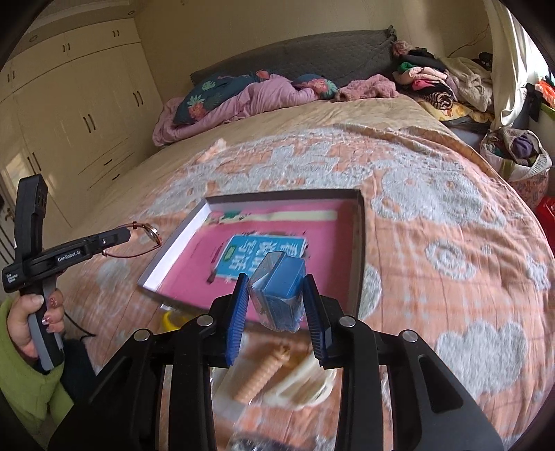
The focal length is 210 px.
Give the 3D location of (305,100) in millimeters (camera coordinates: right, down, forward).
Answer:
(203, -858, 1249)

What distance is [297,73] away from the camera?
5.033ft

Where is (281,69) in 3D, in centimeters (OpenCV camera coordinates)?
(5.6, -144.0, 155.6)

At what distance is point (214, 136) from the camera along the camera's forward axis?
114.4 centimetres

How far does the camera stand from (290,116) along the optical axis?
1.033 metres

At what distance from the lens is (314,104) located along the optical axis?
116.4 cm

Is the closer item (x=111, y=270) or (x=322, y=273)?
(x=322, y=273)

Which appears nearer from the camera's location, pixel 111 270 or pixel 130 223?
pixel 111 270

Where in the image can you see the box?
(361, 243)

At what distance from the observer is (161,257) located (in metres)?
0.315

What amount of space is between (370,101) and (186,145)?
115.9cm

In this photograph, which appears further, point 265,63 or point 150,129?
point 150,129

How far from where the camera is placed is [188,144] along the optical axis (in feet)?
4.033

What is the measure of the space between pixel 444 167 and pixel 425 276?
31.5 centimetres

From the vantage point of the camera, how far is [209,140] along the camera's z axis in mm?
1094

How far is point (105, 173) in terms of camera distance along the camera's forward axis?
1.715 meters

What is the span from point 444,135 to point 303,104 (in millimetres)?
1045

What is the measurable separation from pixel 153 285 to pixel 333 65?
199.5 centimetres
